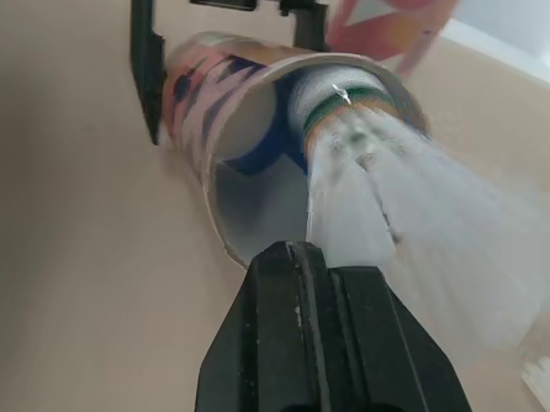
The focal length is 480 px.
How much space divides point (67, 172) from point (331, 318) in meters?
0.18

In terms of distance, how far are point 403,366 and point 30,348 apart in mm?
139

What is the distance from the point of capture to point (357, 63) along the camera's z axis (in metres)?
0.15

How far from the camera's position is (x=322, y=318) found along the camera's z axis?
0.217 ft

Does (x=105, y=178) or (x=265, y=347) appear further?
(x=105, y=178)

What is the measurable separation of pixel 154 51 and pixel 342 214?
16.2cm

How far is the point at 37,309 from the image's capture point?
167 mm

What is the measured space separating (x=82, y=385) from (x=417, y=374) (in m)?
0.13

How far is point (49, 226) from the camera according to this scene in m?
0.19

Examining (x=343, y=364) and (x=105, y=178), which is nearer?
(x=343, y=364)

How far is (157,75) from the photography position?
8.88 inches

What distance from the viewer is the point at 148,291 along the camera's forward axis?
190 millimetres

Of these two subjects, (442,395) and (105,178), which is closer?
(442,395)

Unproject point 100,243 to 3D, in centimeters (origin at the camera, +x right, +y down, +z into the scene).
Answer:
(-7.1, 1.5, 19.7)

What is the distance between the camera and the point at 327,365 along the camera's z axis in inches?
2.37

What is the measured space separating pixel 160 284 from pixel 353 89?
11.2 centimetres

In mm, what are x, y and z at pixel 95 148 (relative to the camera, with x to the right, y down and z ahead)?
(-87, -28, 232)

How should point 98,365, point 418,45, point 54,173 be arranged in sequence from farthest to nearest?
1. point 418,45
2. point 54,173
3. point 98,365

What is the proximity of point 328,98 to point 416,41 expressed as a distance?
0.19m

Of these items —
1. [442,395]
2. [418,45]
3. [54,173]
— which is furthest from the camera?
[418,45]

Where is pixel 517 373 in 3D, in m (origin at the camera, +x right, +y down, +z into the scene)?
(0.121, 0.083, 0.240)

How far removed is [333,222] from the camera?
0.10m

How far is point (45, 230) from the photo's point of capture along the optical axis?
0.625 feet
